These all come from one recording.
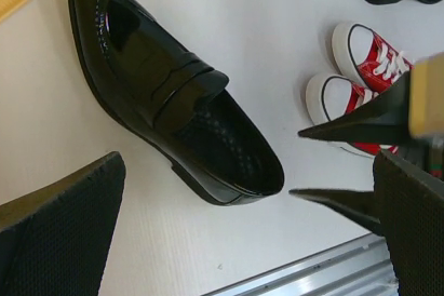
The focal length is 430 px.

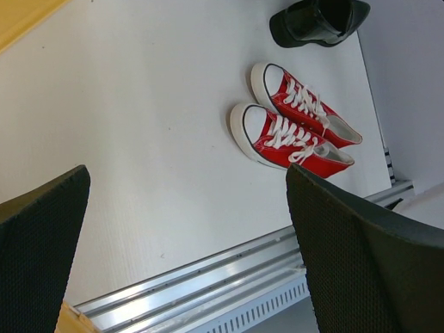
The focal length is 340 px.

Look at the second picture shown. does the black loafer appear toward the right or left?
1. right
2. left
1
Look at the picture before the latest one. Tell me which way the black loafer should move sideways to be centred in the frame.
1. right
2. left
1
